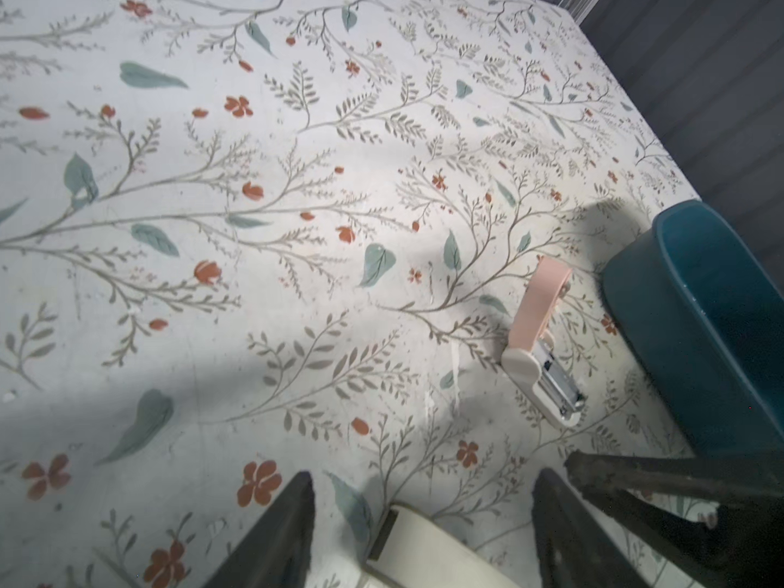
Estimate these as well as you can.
> Which side edge, left or right, would the pink stapler leave the frame through if it took the shortest horizontal path out?
Right.
> Pushing the blue bin at pixel (747, 329) rightward: does that bring it nearer the image centre?
No.
> If an object at the centre and the blue bin at pixel (747, 329) were listed from left to right, would the blue bin at pixel (747, 329) be listed after or before the centre object?
After.
